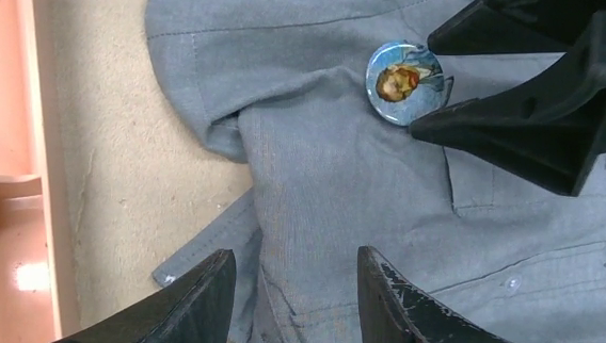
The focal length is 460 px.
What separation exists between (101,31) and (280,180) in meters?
0.11

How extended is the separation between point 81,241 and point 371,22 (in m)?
0.17

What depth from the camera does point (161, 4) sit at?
214 millimetres

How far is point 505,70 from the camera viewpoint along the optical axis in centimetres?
25.4

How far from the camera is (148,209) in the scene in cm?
20.7

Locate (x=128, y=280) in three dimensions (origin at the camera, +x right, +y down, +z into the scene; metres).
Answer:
(-0.075, 0.047, 0.199)

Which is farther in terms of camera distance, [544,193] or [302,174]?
[544,193]

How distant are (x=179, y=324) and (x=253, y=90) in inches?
5.60

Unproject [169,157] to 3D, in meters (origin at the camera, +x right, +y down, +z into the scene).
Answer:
(-0.061, -0.007, 0.214)

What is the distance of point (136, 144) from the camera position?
0.21m

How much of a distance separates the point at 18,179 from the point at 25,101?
3.1 centimetres

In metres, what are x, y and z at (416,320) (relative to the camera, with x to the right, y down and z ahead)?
(0.022, 0.028, 0.086)

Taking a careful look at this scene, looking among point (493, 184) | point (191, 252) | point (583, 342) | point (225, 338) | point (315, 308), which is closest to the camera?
point (225, 338)

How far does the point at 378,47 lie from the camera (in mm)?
240

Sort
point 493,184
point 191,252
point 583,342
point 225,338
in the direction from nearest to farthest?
point 225,338
point 191,252
point 493,184
point 583,342

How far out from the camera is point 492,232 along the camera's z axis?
24.8cm

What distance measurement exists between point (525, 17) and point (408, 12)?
68mm

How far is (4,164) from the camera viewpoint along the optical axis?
16.5 centimetres

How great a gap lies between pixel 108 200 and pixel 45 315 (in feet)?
0.17

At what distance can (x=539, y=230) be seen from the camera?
10.07 inches

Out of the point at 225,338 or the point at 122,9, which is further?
the point at 122,9

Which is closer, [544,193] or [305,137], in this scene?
[305,137]

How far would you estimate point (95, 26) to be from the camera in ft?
0.70
